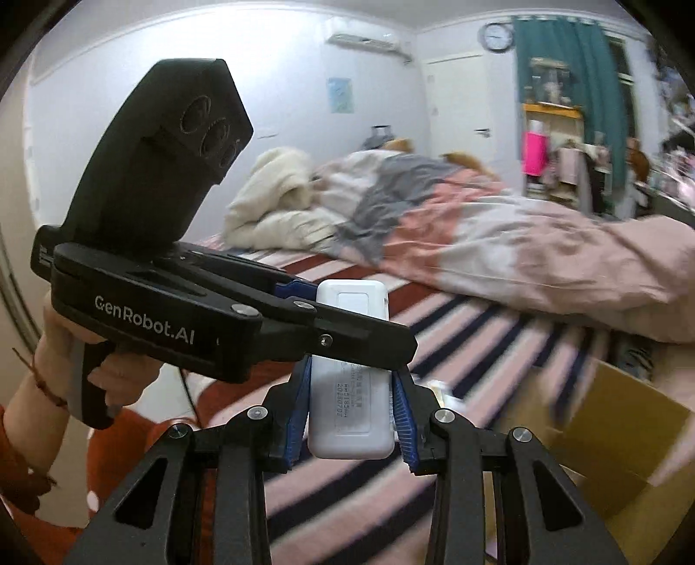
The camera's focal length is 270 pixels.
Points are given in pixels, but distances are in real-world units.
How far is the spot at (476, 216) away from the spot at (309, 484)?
about 57.6 centimetres
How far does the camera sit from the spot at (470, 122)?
about 240.2 centimetres
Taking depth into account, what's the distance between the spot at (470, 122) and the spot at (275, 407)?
about 343.5 centimetres
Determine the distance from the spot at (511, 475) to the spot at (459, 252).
about 50.1 centimetres
